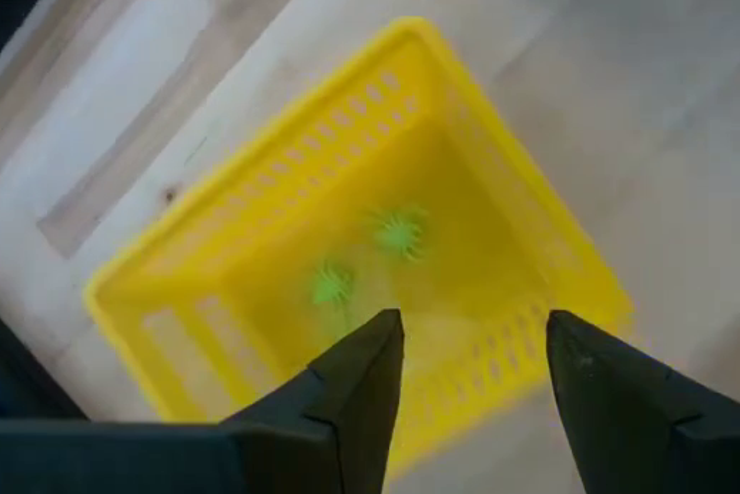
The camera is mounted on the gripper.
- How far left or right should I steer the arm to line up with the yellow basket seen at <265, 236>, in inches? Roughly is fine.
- 3 inches to the left
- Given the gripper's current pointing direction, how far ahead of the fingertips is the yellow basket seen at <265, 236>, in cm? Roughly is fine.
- around 10 centimeters
